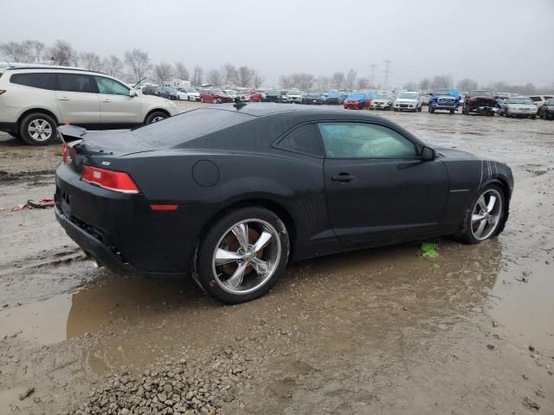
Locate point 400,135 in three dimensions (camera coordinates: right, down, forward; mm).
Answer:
(1129, -661, 4109)

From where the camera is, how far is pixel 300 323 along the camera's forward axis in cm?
309

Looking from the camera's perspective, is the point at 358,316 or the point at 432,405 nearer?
the point at 432,405

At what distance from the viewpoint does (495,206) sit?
4.86 meters

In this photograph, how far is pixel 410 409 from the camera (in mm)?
2328

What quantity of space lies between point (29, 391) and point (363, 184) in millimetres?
2674

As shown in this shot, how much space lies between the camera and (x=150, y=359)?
2643 mm

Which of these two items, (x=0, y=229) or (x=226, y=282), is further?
(x=0, y=229)

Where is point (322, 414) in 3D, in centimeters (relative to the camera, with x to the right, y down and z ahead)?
(23, 104, 226)

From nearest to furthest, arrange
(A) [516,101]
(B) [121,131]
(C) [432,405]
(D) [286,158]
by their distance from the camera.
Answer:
(C) [432,405]
(D) [286,158]
(B) [121,131]
(A) [516,101]

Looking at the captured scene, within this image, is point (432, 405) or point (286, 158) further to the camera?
point (286, 158)

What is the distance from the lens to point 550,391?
2.51 metres

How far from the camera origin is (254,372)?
8.41ft

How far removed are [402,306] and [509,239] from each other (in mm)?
2336

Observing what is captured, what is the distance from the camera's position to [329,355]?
2.75m

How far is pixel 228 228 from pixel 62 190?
1298 millimetres

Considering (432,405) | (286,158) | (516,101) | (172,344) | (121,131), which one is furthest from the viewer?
(516,101)

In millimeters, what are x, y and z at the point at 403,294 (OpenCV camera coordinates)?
(1020, 700, 3611)

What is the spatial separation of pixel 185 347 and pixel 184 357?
4.2 inches

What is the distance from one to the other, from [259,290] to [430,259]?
188 centimetres

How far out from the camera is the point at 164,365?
2588 mm

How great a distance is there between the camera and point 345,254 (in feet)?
14.4

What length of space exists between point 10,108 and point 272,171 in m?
8.15
